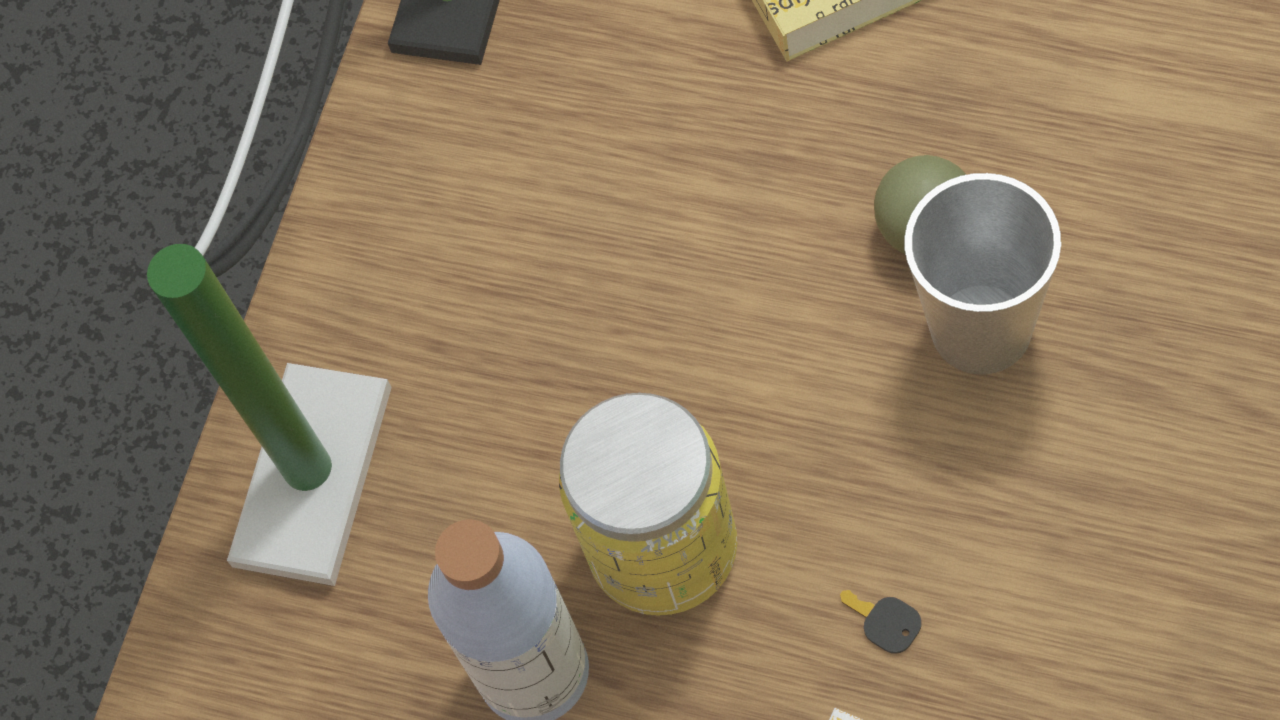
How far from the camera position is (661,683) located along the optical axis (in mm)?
1276

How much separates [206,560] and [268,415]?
13.8 cm

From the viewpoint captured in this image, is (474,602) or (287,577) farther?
(287,577)

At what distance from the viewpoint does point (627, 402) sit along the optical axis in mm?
1208

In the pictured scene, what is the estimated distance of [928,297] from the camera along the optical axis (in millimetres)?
1244

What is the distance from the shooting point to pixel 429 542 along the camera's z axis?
52.16 inches

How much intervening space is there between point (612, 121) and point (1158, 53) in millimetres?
317

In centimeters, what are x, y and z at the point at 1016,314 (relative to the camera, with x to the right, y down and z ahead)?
(19.2, -2.3, 124.1)

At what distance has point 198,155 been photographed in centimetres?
253.0

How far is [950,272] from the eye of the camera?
1323 mm

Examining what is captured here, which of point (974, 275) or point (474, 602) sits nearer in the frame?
point (474, 602)

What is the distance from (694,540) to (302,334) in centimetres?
30.2

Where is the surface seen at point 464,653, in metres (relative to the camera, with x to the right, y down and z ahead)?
(-0.085, 0.142, 1.174)

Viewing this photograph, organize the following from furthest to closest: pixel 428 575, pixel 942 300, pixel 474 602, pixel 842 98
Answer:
pixel 842 98
pixel 428 575
pixel 942 300
pixel 474 602

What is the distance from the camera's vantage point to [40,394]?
243.7cm

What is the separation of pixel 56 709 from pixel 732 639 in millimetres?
1193

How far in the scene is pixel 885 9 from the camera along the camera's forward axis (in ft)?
4.668
